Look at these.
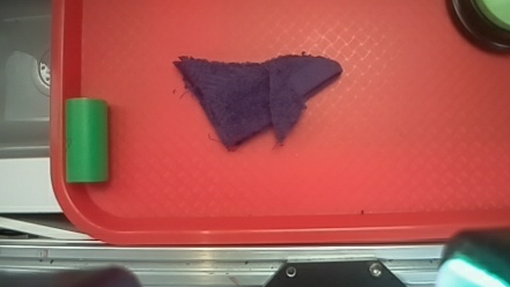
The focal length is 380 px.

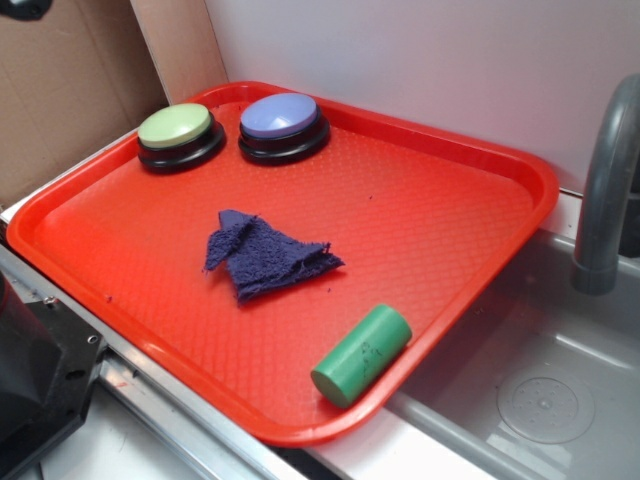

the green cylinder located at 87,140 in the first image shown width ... 2.8 centimetres
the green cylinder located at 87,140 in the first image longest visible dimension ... 5.9 centimetres
